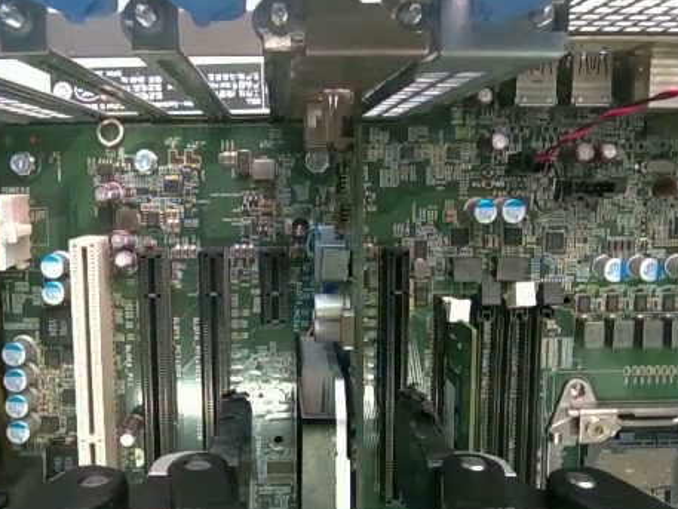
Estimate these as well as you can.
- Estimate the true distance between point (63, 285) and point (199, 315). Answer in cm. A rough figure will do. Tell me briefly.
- The segment joining point (63, 285) and point (199, 315) has a length of 5 cm.
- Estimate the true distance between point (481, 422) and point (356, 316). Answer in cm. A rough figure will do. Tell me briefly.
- The segment joining point (481, 422) and point (356, 316) has a length of 10 cm.
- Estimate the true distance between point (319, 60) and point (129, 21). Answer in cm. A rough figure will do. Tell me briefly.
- The segment joining point (319, 60) and point (129, 21) has a length of 3 cm.
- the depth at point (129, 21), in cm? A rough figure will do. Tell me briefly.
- Looking through the camera, point (129, 21) is about 8 cm away.
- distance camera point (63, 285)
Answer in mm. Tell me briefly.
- Point (63, 285) has a depth from the camera of 188 mm.
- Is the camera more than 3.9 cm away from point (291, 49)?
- yes
